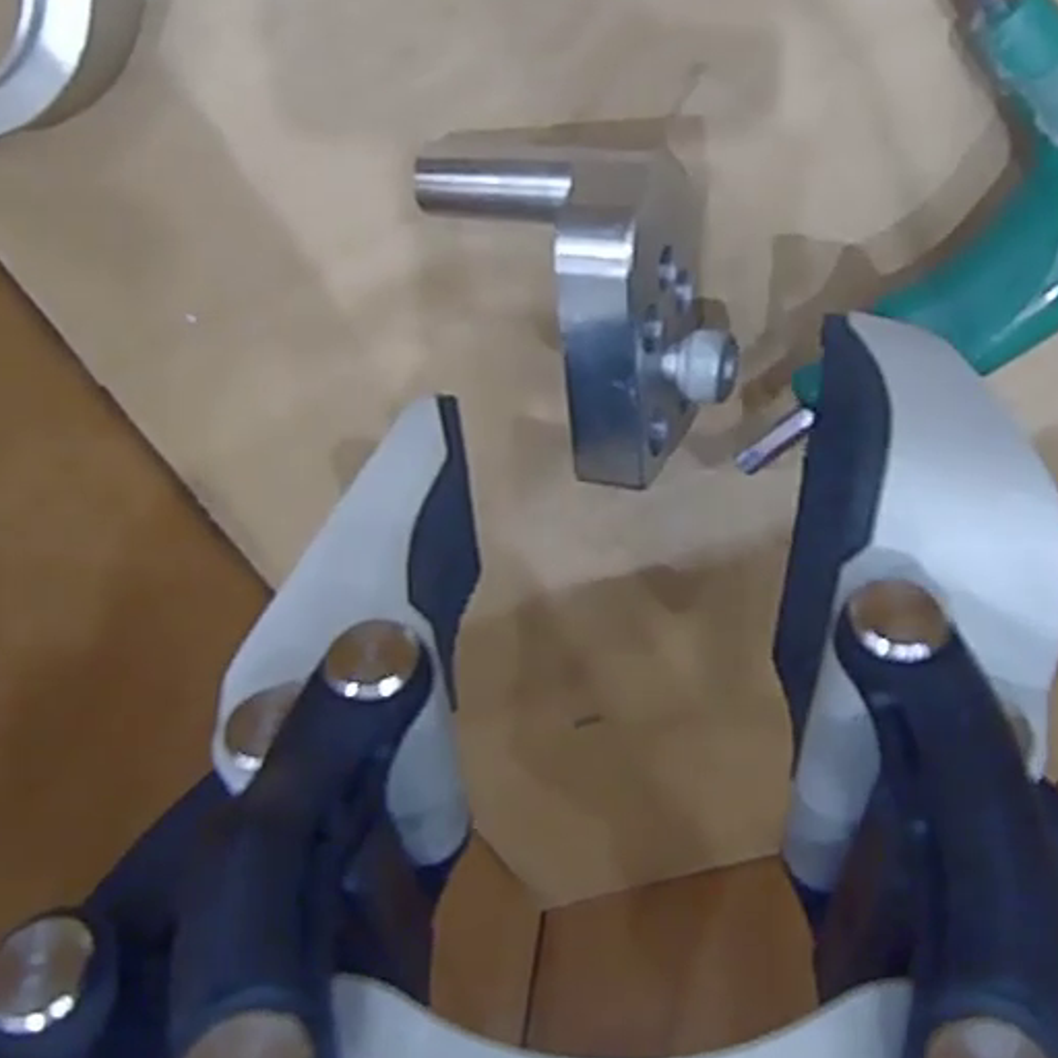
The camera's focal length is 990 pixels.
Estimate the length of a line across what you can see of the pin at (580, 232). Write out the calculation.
Physical span ≈ 4.7 cm
Opposite edges: (520, 129), (691, 424)
Span in the image = √((691 - 520)² + (424 - 129)²) = 341 px
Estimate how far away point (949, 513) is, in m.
0.092
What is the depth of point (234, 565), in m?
0.172
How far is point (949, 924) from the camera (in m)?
0.064
